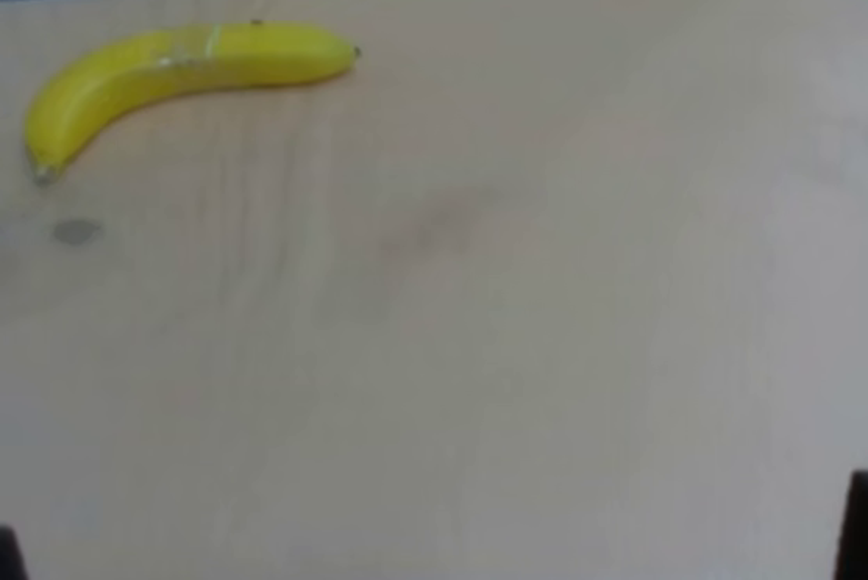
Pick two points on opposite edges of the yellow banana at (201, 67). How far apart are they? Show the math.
Physical size ≈ 16.7 cm
Edges: (25, 132), (314, 26)
Size in pixels = √((314 − 25)² + (132 − 26)²) = 308 px
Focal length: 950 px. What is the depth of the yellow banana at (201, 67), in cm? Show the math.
Distance = focal length × physical size / size in pixels = 950 × 16.7 / 308 = 51.5 cm
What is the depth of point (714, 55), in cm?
56.1
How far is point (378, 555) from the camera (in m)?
0.393
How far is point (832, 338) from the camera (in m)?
0.445
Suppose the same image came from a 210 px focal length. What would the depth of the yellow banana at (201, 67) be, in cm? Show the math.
Distance = focal length × physical size / size in pixels = 210 × 16.7 / 308 = 11.4 cm
